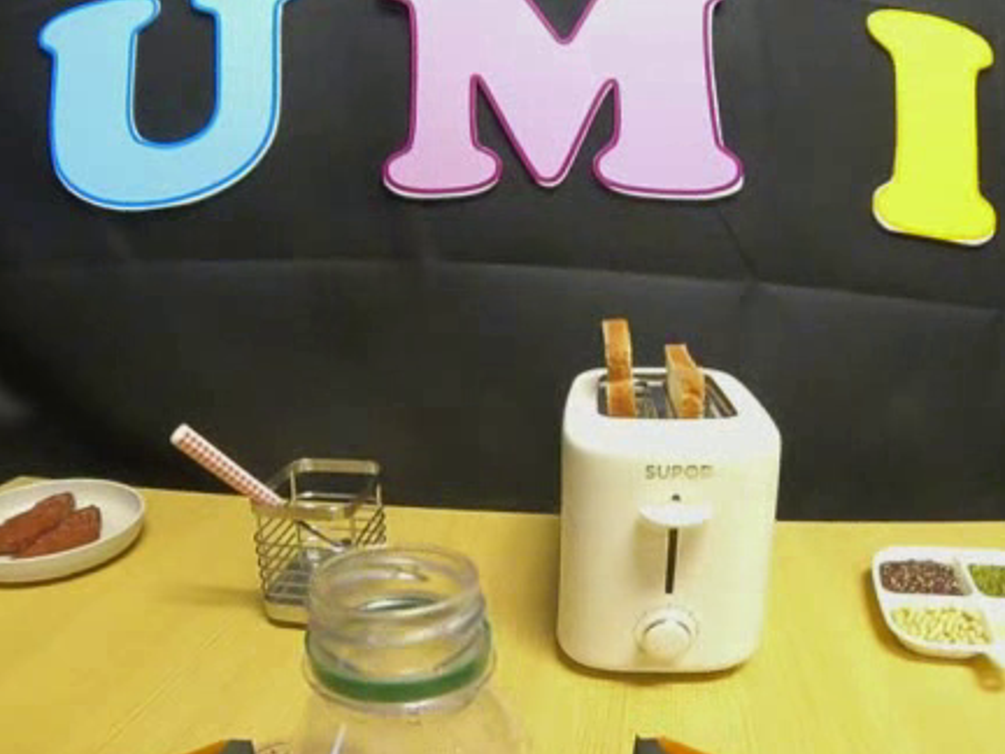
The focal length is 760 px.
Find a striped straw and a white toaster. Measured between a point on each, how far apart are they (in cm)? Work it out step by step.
Striped straw: pixel (240, 480), depth ≈ 46.0 cm
White toaster: pixel (664, 503), depth ≈ 38.6 cm
Offset across the image ≈ 24.3 cm
Depth offset = 46.0 − 38.6 = 7.4 cm
Total distance = √(offset across the image² + depth offset²) = √(24.3² + 7.4²) = 25.4 cm
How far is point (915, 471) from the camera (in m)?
0.704
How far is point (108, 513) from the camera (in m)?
0.689
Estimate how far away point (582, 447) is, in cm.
40.1
